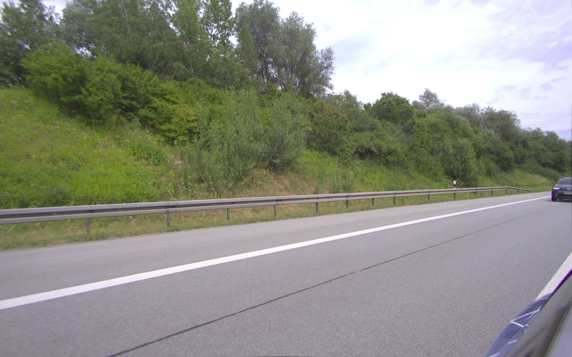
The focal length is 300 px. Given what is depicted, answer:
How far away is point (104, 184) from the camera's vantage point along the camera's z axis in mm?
11299

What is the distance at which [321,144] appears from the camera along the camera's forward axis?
80.3 feet

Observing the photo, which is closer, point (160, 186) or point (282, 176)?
point (160, 186)

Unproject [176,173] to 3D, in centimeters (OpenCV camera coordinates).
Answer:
(-476, -5, 1328)

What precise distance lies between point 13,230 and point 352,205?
12.8 metres

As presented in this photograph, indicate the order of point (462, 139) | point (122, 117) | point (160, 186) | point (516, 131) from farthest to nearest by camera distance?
point (516, 131), point (462, 139), point (122, 117), point (160, 186)

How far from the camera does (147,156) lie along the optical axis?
14645 mm

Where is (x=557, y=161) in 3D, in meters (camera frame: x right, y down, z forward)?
(65.93, -3.09, 70.76)

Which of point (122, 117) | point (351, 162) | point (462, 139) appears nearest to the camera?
point (122, 117)

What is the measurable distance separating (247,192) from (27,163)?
8832 millimetres

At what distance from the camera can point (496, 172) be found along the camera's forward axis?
135ft

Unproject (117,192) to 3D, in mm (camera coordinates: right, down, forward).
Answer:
(-6199, 636, 11141)

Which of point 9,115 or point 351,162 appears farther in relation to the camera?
point 351,162

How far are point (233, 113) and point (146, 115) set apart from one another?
5305mm

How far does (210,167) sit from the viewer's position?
46.9 feet

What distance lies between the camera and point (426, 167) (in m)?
29.8

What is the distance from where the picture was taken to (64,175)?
1098 centimetres

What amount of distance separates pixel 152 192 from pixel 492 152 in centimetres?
5044

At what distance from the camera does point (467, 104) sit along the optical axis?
60341 mm

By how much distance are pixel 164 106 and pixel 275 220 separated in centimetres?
1092

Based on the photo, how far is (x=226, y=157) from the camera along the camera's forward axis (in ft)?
45.1

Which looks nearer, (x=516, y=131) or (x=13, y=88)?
(x=13, y=88)

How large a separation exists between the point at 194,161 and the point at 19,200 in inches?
293
